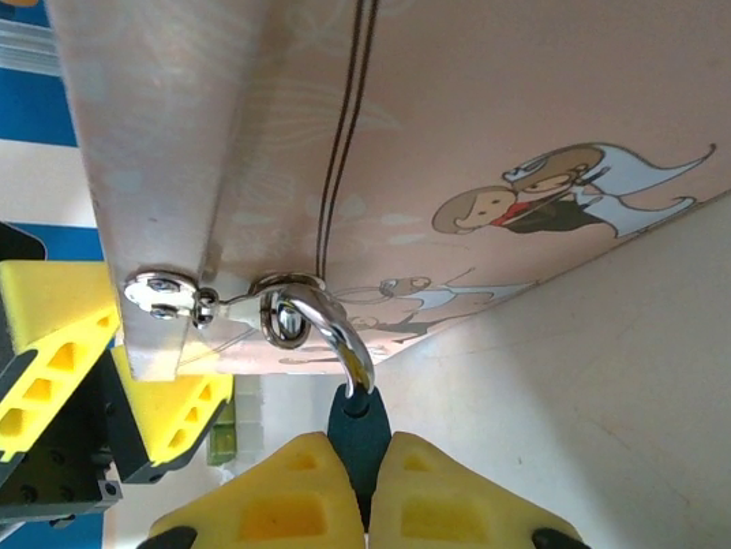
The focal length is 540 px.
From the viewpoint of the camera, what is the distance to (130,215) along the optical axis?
0.064 metres

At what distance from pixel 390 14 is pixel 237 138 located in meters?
0.020

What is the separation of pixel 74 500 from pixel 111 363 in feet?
0.188

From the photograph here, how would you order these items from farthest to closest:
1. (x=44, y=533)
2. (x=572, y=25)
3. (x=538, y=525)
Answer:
(x=44, y=533) → (x=538, y=525) → (x=572, y=25)

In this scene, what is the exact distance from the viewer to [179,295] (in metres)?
0.088

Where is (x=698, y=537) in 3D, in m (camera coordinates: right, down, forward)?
(0.050, 0.039, 0.080)

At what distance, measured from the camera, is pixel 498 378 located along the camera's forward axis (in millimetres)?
129

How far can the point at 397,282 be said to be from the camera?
3.85 inches

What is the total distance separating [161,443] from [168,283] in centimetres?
15.4

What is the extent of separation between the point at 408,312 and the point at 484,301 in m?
0.018

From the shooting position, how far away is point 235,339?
0.129 m

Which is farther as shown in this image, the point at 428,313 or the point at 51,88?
the point at 51,88

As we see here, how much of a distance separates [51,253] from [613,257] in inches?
27.74

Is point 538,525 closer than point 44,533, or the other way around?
point 538,525

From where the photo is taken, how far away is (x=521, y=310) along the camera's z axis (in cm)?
12.2

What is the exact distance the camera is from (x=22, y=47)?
2.252 ft

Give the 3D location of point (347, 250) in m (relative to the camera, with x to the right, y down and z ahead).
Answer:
(-0.003, -0.004, 0.081)

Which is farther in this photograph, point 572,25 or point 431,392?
point 431,392

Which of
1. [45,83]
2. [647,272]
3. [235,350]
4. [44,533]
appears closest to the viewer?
[647,272]

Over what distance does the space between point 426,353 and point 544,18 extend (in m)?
0.130

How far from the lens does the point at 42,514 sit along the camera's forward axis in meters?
0.185

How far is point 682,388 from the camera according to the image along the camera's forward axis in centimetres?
8.4

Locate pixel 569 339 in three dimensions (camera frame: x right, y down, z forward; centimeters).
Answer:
(4.1, 1.3, 10.7)
